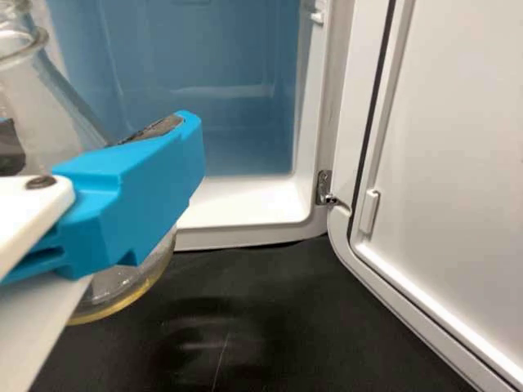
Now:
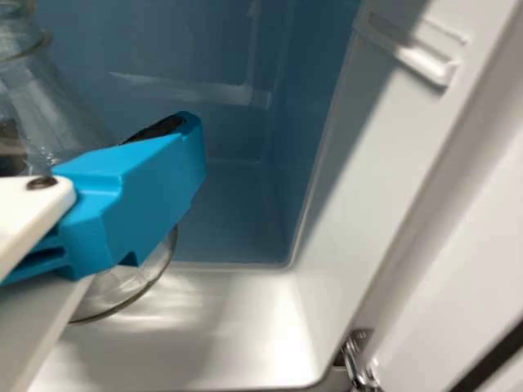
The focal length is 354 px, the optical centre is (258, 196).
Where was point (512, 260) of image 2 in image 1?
[360, 91]
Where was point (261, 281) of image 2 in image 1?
[274, 183]
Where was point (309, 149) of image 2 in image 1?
[292, 93]
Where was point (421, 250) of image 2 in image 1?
[335, 109]
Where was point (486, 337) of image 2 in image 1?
[362, 134]
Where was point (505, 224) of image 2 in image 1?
[355, 76]
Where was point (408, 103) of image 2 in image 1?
[316, 38]
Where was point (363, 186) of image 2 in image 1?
[311, 91]
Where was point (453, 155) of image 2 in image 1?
[333, 53]
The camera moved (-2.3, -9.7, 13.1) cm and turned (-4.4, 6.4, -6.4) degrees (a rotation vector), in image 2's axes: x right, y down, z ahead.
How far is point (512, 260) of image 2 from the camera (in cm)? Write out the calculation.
Same point in image 1: (360, 91)
Lens distortion: small
Corrected for the turn = (360, 91) rotated by (4.4, -6.4, 6.4) degrees = (333, 74)
Shift in y = 74 - 260 = -186 px
Pixels from centre = 74 - 196 = -122 px
Depth = (focal length * move down - pixels from centre * move ahead) / shift = (354 * (-9.7) - (-122) * 13.1) / (-186) = (-3433.8 - (-1598.2)) / (-186) = -1835.6 / (-186) = 9.9 cm
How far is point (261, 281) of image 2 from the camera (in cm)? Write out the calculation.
Same point in image 1: (274, 183)
Lens distortion: small
Corrected for the turn = (274, 183) rotated by (4.4, -6.4, 6.4) degrees = (237, 155)
Shift in y = 155 - 281 = -126 px
Pixels from centre = 155 - 196 = -41 px
Depth = (focal length * move down - pixels from centre * move ahead) / shift = (354 * (-9.7) - (-41) * 13.1) / (-126) = (-3433.8 - (-537.1)) / (-126) = -2896.7 / (-126) = 23.0 cm
